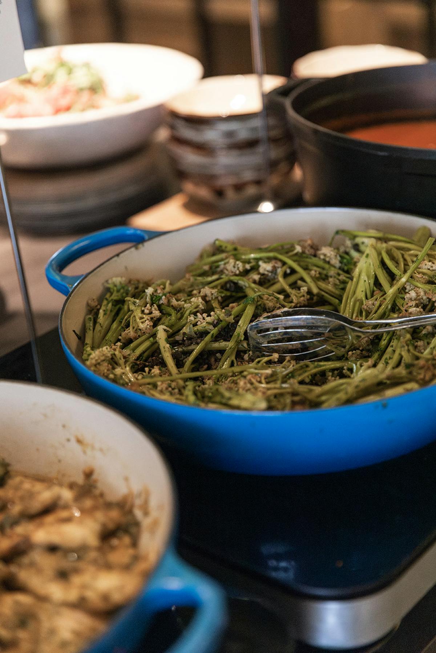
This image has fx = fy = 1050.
Operator: Between the wooden serving board @ <173, 215> and the blue pot handle @ <88, 247>, which is at greater depth?
Robot: The wooden serving board, by depth.
Operator: What size is the white ceramic bowl @ <352, 59> along its longest edge? Measure in centimeters.
Robot: 15.1 cm.
Operator: Along the viewing direction, how far away is the white ceramic bowl @ <352, 59>? Measure in centimeters.
Robot: Roughly 122.6 cm.
